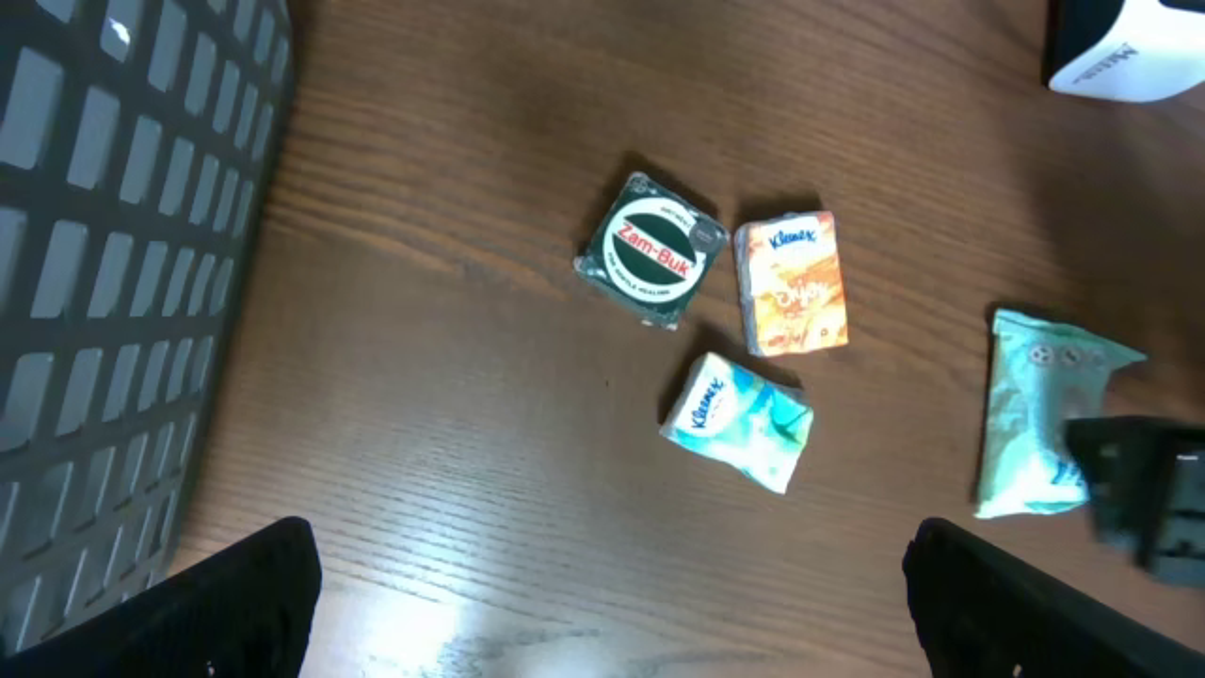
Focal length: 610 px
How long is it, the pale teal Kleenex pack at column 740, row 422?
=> Around 7.4 cm
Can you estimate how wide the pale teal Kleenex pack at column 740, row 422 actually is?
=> Around 5.1 cm
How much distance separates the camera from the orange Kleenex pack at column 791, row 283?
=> Around 32.9 cm
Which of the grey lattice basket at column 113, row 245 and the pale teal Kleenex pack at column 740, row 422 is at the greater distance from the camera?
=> The pale teal Kleenex pack
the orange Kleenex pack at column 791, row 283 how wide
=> Around 5.6 cm
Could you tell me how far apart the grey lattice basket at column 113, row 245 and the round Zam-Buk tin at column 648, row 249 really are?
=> Around 22.2 cm
